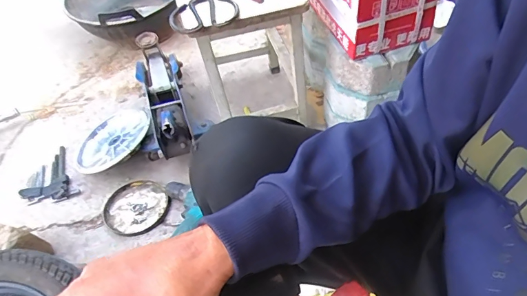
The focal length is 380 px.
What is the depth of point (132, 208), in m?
0.896
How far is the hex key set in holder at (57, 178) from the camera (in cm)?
95.0
